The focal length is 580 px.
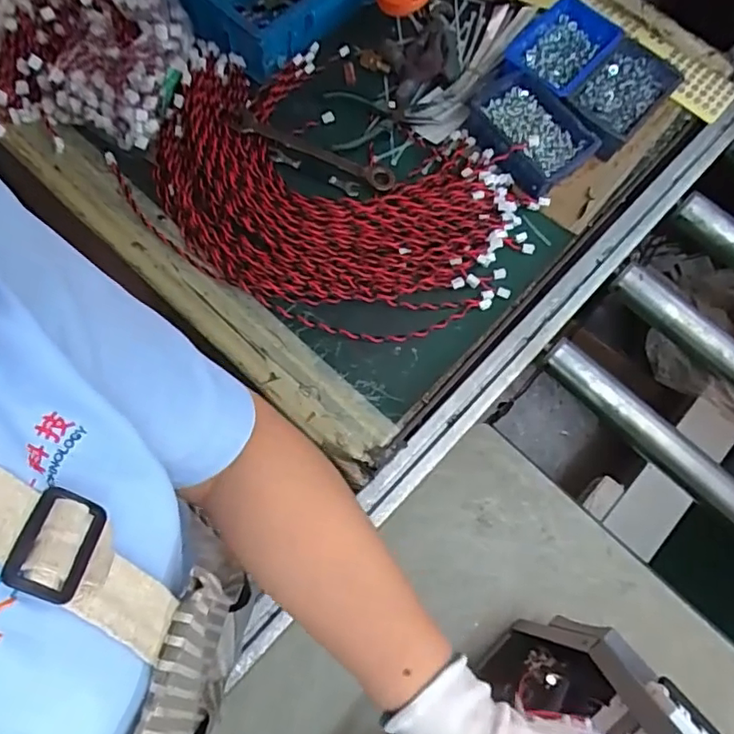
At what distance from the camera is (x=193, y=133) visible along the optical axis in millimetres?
707

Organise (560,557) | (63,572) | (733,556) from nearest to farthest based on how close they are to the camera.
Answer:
(63,572) → (560,557) → (733,556)

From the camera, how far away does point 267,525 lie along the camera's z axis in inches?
12.50

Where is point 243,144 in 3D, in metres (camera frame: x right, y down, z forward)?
(-0.153, -0.276, 0.718)

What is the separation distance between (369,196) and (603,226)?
31.0 cm

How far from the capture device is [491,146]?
72.3 cm

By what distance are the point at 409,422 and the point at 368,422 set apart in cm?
4.5

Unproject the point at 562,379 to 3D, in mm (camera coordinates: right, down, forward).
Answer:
(242, 15, 718)

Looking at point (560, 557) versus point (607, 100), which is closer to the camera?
point (560, 557)

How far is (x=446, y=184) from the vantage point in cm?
70.1

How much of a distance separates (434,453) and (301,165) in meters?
0.391

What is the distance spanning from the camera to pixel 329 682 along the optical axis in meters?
0.563

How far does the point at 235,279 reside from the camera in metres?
0.662

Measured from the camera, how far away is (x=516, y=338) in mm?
687

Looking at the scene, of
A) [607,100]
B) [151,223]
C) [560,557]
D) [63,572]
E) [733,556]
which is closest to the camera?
[63,572]

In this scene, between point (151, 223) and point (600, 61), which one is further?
point (600, 61)

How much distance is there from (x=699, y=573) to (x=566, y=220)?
0.935 m

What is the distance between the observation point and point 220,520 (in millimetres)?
325

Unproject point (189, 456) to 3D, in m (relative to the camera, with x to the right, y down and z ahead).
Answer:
(-0.091, 0.046, 0.297)

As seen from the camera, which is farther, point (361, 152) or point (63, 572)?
point (361, 152)

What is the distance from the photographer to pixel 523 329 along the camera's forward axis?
27.18 inches

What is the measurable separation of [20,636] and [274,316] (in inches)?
19.13

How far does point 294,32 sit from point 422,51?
0.554 feet
